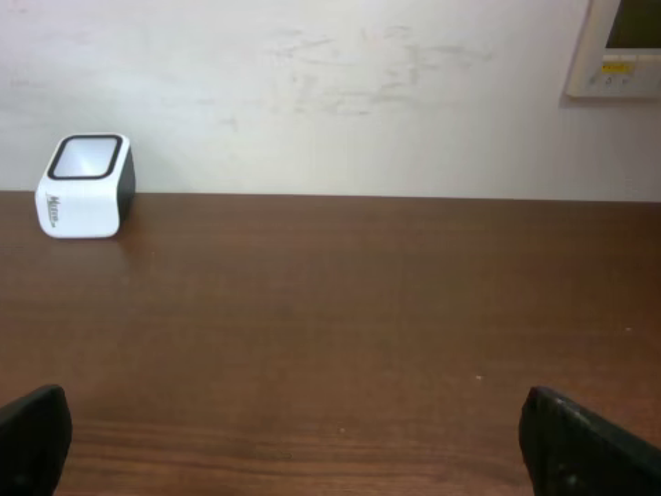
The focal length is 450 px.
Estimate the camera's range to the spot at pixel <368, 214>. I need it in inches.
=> Around 22.8 inches
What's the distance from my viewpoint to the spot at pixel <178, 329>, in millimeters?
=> Around 366 millimeters
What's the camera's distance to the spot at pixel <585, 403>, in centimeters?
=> Around 32.8 centimeters
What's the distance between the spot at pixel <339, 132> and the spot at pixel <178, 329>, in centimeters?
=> Around 33.8 centimeters
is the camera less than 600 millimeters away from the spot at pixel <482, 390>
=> Yes
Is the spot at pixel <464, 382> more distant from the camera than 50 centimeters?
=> No
